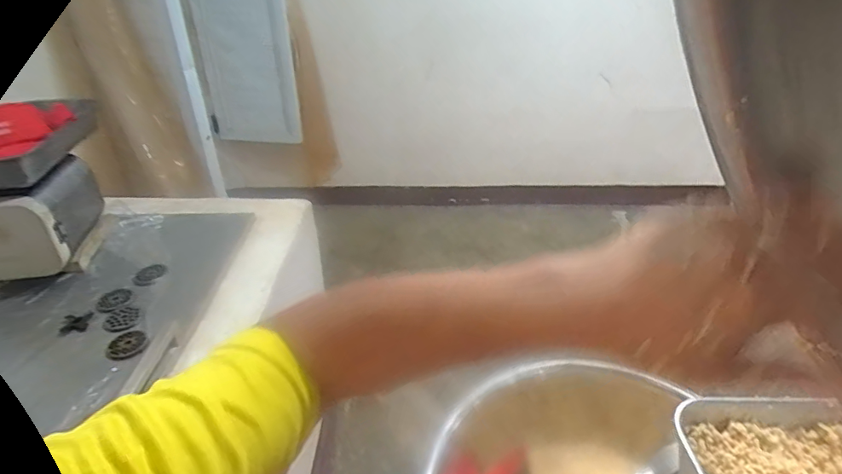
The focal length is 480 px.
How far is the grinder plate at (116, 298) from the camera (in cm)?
98.8
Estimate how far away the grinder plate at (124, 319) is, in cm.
94.7
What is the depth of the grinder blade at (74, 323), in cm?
93.8
